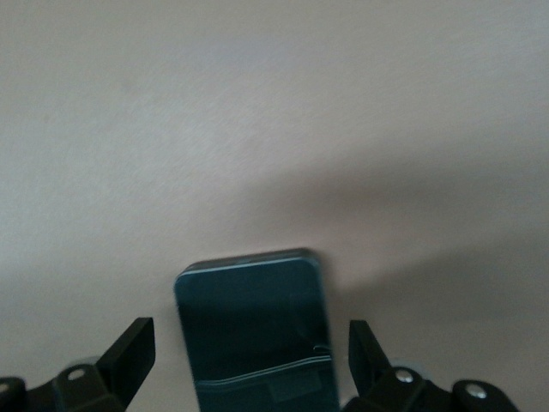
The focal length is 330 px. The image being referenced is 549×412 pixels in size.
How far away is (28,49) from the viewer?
0.172 metres

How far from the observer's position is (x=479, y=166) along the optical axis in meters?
0.154

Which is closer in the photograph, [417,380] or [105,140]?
[417,380]

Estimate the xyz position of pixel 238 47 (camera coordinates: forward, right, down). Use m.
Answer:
(0.161, -0.018, -0.078)

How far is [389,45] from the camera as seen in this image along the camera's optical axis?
0.503 feet

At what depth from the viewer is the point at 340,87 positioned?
15.7 centimetres

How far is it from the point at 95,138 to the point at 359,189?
0.455ft

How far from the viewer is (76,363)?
0.604 feet

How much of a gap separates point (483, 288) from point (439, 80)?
101 mm

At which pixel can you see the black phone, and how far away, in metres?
(254,335), 0.160 metres

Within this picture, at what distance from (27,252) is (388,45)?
21.8 cm

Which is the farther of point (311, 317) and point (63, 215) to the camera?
point (63, 215)

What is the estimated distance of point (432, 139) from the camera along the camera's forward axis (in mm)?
155

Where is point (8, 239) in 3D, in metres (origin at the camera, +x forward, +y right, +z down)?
(0.185, -0.151, 0.018)

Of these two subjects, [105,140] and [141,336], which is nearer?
[141,336]

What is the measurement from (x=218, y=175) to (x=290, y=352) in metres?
0.093

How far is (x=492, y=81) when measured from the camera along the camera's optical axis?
150mm

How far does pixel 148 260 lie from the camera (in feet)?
0.577
